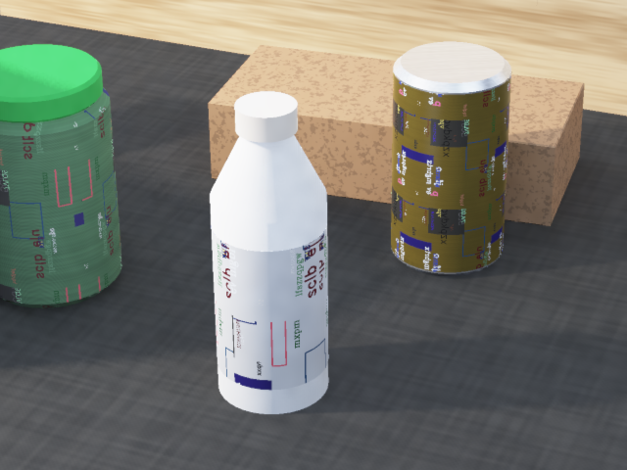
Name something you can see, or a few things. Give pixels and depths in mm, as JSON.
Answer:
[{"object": "bottle", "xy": [269, 263], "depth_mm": 833}]

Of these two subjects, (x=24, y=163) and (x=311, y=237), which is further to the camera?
(x=24, y=163)

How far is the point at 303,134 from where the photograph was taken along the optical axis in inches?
42.05

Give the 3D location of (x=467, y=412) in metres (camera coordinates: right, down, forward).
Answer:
(0.079, 0.090, 0.876)

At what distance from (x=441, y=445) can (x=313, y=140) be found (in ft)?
0.911

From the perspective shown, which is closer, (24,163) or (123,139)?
(24,163)

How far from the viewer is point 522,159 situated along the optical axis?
3.375ft

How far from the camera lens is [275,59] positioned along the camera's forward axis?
1.136 meters

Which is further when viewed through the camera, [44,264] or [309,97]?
[309,97]

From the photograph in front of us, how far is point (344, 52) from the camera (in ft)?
4.363

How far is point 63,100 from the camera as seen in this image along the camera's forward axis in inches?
35.84

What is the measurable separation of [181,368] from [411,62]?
0.702ft

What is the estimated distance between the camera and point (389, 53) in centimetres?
131.5

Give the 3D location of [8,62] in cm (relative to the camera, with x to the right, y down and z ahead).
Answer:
(-16.8, -9.5, 94.6)

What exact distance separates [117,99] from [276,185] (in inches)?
16.40

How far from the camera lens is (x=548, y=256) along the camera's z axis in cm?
101.4

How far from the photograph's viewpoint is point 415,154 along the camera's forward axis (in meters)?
0.960

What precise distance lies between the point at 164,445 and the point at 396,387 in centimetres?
12.7
